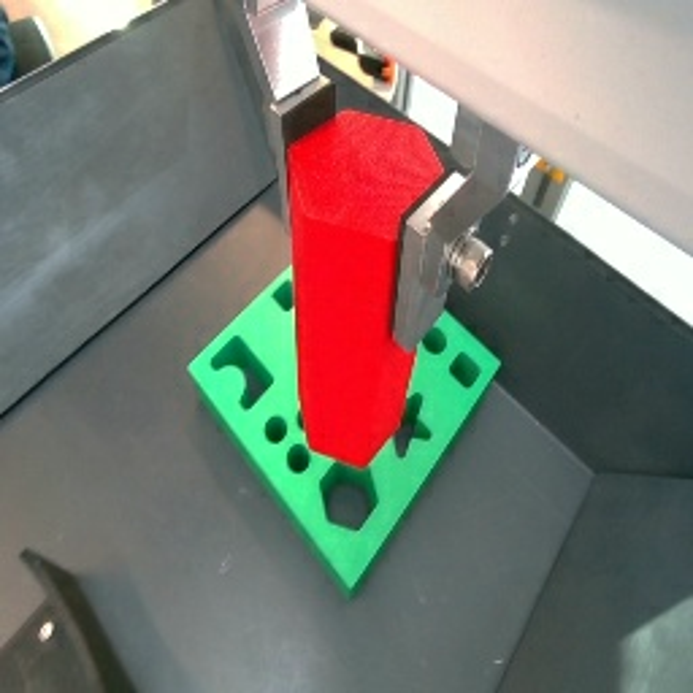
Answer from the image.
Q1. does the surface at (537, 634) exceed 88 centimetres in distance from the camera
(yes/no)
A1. No

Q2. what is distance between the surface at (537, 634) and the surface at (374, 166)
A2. My estimate is 36.5 centimetres.

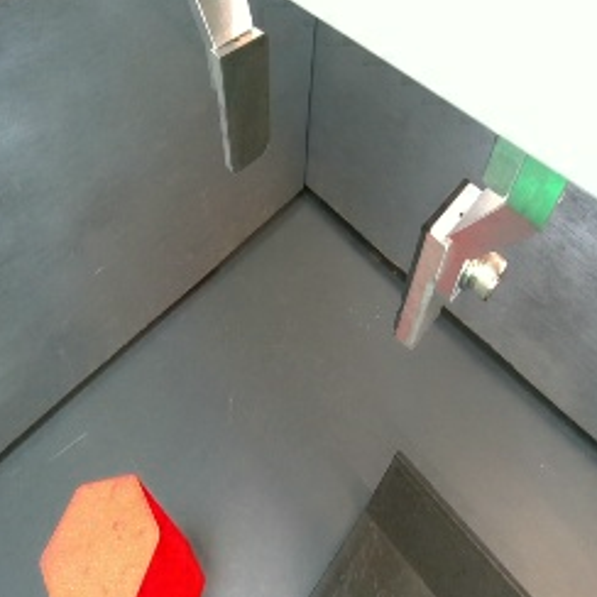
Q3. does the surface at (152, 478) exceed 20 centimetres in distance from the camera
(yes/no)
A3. Yes

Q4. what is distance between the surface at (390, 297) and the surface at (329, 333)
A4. My estimate is 6.5 centimetres.

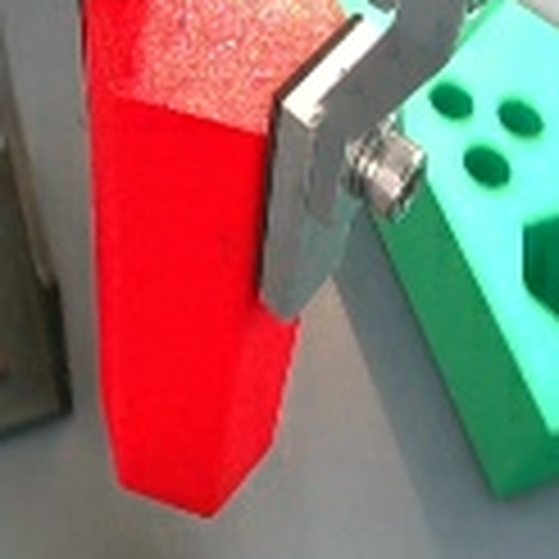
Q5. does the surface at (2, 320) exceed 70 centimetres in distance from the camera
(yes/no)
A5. No

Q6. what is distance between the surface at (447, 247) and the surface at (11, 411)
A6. My estimate is 19.3 centimetres.

